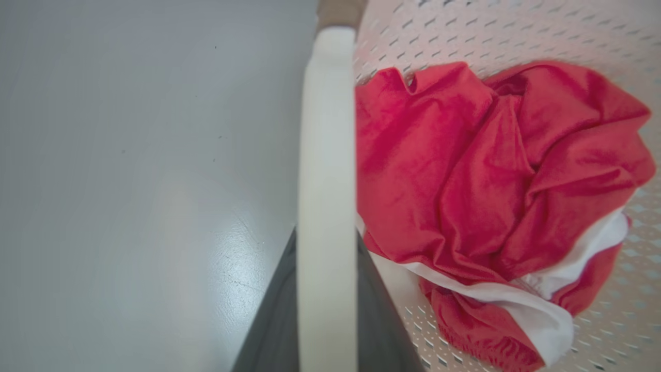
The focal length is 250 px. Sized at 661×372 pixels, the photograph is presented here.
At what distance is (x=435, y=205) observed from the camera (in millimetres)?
189

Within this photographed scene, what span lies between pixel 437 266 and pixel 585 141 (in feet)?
0.412

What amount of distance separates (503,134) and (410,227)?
0.093 meters

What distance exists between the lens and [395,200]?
7.35 inches

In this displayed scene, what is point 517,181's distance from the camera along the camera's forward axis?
0.174 metres

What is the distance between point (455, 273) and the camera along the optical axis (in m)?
0.175

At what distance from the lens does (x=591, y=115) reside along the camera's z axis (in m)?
0.158

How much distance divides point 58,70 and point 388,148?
443mm

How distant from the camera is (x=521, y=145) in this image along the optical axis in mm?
171

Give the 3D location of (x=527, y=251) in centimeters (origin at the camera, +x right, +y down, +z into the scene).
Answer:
(13.6, 4.9, 16.7)

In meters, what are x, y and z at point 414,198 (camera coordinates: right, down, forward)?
(0.064, 0.014, 0.186)

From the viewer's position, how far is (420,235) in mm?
182

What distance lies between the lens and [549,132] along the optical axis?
168mm

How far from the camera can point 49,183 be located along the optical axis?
12.10 inches

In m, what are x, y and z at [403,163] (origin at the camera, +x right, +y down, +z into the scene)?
(0.055, -0.012, 0.183)
